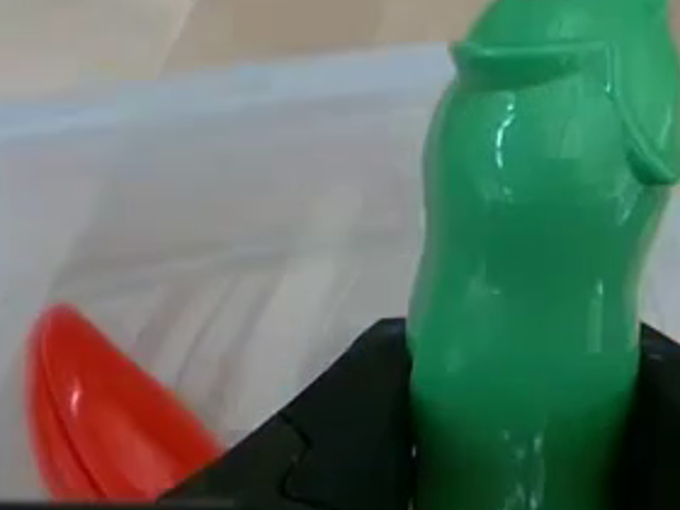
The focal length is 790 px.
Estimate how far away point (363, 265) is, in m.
0.197
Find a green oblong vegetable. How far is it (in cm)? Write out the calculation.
Position in the image: (537, 256)
Opposite edges: (418, 276), (636, 298)
Size in pixels = sqrt((636 - 418)^2 + (298 - 276)^2) = 219 px
Real size ≈ 2.3 cm
Distance from the camera = focal length * real size / size in pixels = 790 * 2.3 / 219 = 8.3 cm
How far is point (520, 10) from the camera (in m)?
0.079
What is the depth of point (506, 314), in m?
0.078
